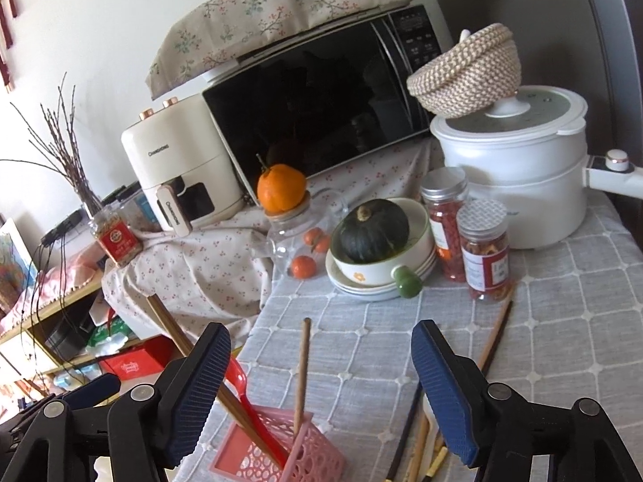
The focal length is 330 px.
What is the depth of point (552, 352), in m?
0.271
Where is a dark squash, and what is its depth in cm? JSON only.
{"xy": [373, 232], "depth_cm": 42.9}
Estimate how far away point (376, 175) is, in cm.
68.6
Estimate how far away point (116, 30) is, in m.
0.682
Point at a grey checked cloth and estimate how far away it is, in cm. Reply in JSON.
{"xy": [591, 325], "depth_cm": 26.5}
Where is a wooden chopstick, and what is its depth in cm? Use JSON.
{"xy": [168, 323], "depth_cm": 24.4}
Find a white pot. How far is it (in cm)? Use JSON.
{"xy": [521, 152], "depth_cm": 31.8}
